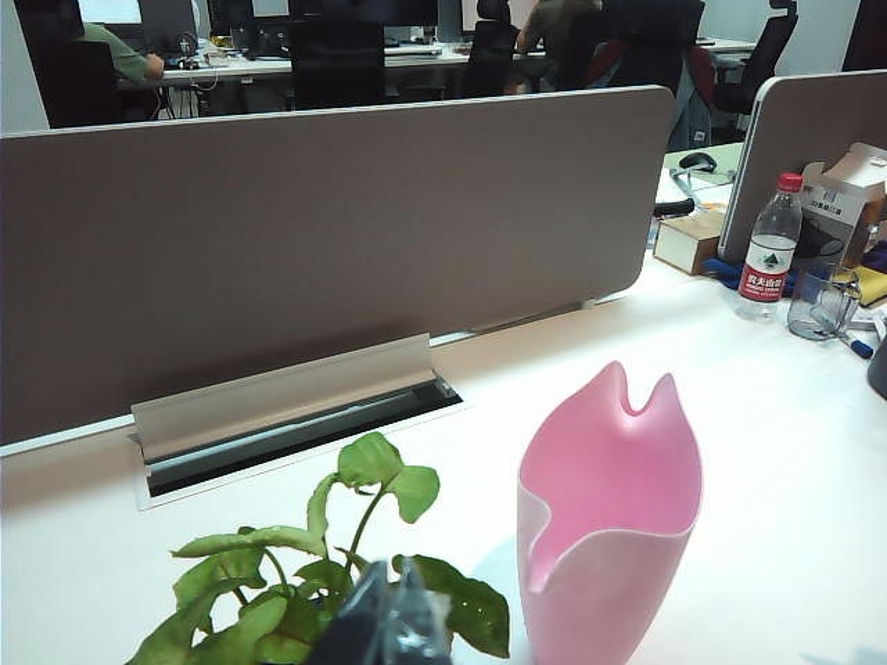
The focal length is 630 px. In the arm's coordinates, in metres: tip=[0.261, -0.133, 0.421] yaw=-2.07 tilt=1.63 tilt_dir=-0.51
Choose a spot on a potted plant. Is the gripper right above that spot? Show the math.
Potted plant: at (297, 608)
Where the gripper would land: below the image
Error right in the image ≈ -0.069 m
Error up in the image ≈ 0.148 m
Image right, in the arm's axes = (cos(yaw), sin(yaw)) = (cos(-2.07), sin(-2.07)) = (-0.479, -0.878)
Image up, in the arm's axes = (-sin(yaw), cos(yaw)) = (0.878, -0.479)
Move = error right · image right + error up · image up = -0.069 · (-0.479, -0.878) + 0.148 · (0.878, -0.479) = (0.163, -0.010) m
Target = tip + move = (0.261, -0.133) + (0.163, -0.010) = (0.424, -0.143) m
Length of the move = √(0.163² + (-0.010)²) = 0.163 m
Lined up (within 0.02 m)? 0.163 ≥ 0.02, so no
